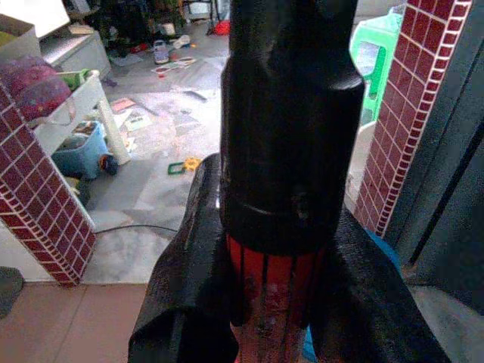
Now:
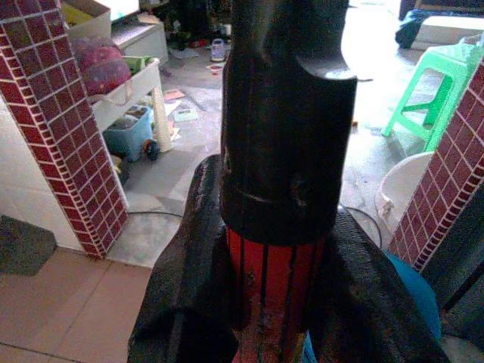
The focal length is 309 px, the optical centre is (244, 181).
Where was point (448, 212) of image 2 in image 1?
[396, 174]
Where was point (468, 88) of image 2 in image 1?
[394, 58]
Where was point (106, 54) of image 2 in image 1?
[38, 74]
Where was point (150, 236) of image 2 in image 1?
[123, 251]
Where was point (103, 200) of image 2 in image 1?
[65, 225]
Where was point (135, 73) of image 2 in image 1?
[75, 89]
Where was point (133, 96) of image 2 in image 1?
[77, 113]
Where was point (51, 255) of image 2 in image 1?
[20, 292]
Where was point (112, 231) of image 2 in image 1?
[81, 254]
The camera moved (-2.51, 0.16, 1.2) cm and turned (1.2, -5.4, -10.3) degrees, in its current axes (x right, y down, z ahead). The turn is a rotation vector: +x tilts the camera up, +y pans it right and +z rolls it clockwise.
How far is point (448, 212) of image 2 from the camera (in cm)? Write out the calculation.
Same point in image 1: (396, 174)
Lens distortion: small
Corrected for the turn = (396, 174) rotated by (-1.2, 5.4, 10.3) degrees = (432, 212)
Shift in x = 432 − 448 = -16 px
Pixels from centre = 432 − 244 = 188 px
Depth = (focal length × move right − pixels from centre × move ahead) / shift = (309 × (-2.51) − 188 × 1.2) / (-16) = (-775.59 − 225.6) / (-16) = -1001.19 / (-16) = 62.6 cm
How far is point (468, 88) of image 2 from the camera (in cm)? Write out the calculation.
Same point in image 1: (394, 58)
Lens distortion: small
Corrected for the turn = (394, 58) rotated by (-1.2, 5.4, 10.3) degrees = (451, 92)
Shift in x = 451 − 468 = -17 px
Pixels from centre = 451 − 244 = 207 px
Depth = (focal length × move right − pixels from centre × move ahead) / shift = (309 × (-2.51) − 207 × 1.2) / (-17) = (-775.59 − 248.4) / (-17) = -1023.99 / (-17) = 60.2 cm
